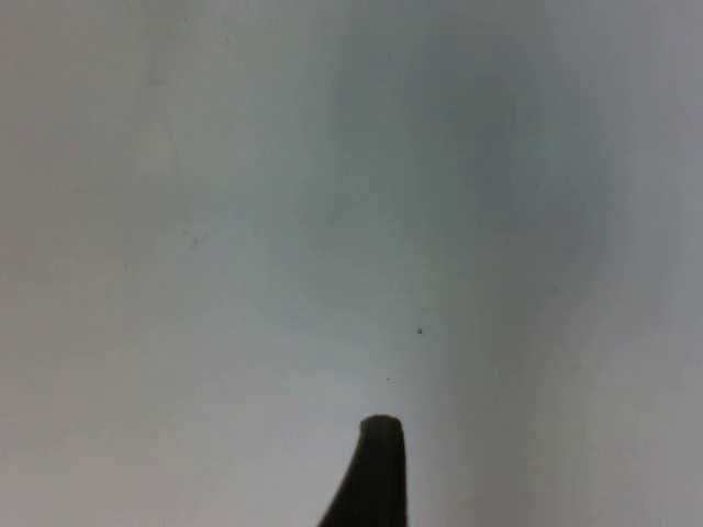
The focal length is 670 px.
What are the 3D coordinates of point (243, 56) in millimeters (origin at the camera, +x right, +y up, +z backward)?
(-50, 106, -314)

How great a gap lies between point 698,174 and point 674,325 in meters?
0.07

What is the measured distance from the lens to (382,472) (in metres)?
0.10

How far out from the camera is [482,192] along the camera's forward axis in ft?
1.02

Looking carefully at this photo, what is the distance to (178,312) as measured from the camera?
32.0cm

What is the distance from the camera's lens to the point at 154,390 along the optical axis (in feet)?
1.05

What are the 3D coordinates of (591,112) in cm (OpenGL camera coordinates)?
(11.0, 7.8, -30.8)

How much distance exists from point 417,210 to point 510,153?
0.05 meters

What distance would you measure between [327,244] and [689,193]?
0.17 m

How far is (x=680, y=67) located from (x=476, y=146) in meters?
0.10

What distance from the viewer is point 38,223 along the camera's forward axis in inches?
12.64

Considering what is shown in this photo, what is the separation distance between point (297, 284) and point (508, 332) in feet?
0.33

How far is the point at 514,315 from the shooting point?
0.31m

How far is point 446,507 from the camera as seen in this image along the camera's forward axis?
318mm

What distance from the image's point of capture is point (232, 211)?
317 mm

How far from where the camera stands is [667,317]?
31.0 cm

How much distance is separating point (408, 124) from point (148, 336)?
15.8 centimetres

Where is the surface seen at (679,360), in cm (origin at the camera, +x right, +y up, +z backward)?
(15.1, -3.6, -31.1)
